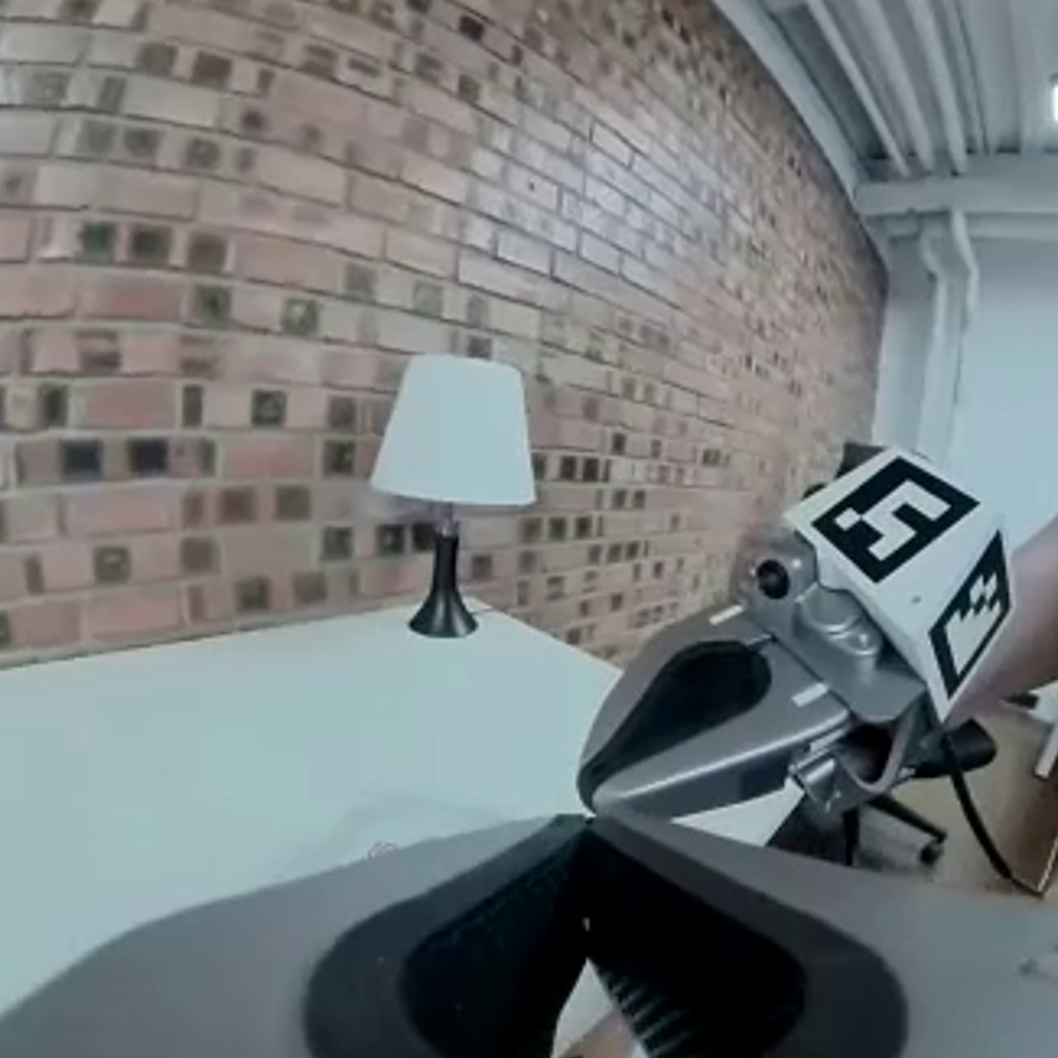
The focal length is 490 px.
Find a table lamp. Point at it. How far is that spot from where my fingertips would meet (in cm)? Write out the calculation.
Where the fingertips would meet: pixel (608, 806), depth ~ 11.0 cm
Table lamp: pixel (447, 470), depth ~ 53.2 cm
Ahead = object depth - fingertip depth = 53.2 - 11.0 = 42.2 cm
Right of the fingertips ~ -15.1 cm
Down from the fingertips ~ -17.9 cm
Distance = sqrt(ahead**2 + right**2 + down**2) = sqrt(42.2**2 + (-15.1)**2 + (-17.9)**2) = 48.3 cm
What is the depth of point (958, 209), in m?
1.469
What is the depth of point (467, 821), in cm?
32.5
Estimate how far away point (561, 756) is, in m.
0.418
